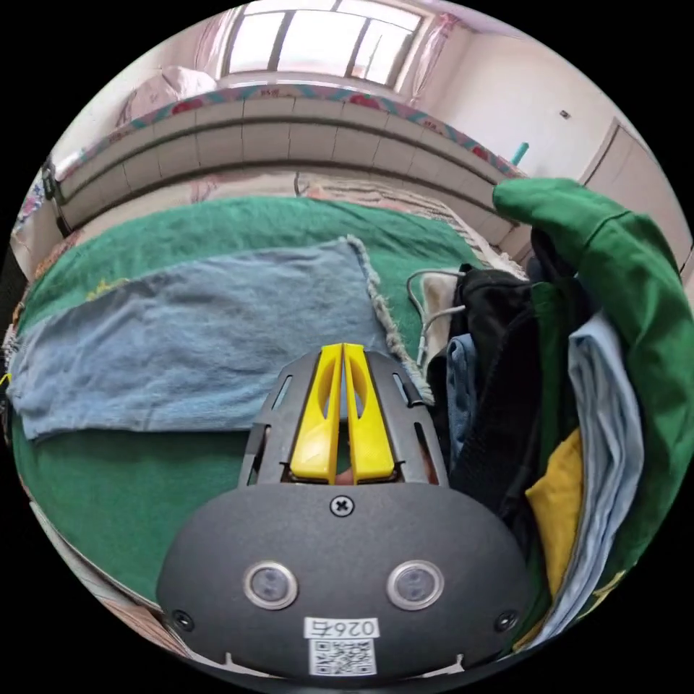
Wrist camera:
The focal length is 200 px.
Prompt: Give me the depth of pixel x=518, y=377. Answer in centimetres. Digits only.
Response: 16

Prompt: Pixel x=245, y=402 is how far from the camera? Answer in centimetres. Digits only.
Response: 26

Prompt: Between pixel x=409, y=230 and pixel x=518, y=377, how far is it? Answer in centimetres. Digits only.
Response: 56

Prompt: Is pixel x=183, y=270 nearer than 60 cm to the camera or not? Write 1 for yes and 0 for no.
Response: 1

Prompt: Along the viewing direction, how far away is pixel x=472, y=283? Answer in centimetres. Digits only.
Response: 22

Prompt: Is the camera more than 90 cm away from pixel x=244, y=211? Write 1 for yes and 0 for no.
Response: 0

